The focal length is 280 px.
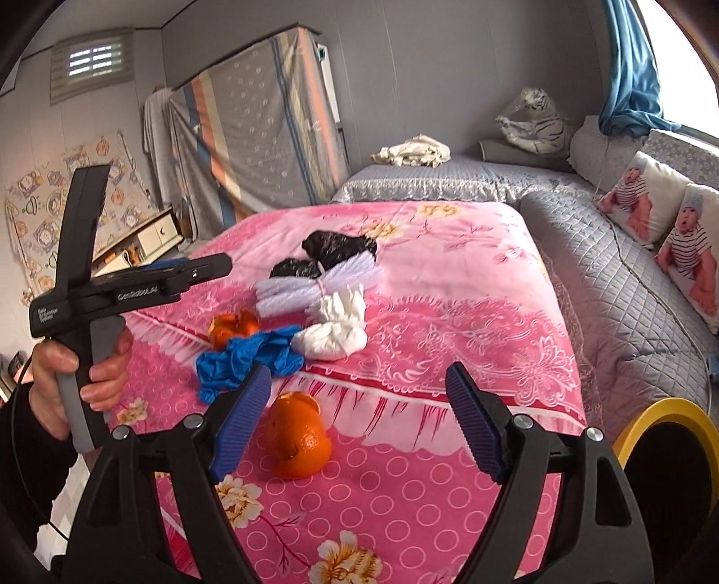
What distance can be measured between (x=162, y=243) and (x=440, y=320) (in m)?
3.061

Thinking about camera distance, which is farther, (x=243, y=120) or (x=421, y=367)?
(x=243, y=120)

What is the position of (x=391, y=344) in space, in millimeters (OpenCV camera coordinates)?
(30, 50, 258)

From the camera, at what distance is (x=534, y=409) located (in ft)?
0.537

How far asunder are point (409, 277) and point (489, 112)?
6.789ft

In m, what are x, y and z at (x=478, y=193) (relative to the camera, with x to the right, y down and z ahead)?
(0.559, -0.462, 1.159)

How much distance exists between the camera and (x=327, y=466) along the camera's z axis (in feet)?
0.534

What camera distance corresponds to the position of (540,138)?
139.6 cm

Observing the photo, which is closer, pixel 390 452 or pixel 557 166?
pixel 390 452

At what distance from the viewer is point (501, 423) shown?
0.071m

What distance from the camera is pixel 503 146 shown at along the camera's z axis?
5.036 ft

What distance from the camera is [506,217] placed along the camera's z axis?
1.535 feet

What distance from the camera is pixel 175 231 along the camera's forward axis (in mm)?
2498

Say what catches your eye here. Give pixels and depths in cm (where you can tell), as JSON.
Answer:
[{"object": "yellow bin", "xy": [665, 427]}, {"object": "white wad", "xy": [333, 333], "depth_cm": 24.9}]

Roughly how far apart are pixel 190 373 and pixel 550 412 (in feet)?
1.135

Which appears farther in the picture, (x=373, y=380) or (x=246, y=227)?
(x=246, y=227)

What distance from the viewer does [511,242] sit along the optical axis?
0.376 metres

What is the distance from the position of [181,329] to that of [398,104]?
2.192m
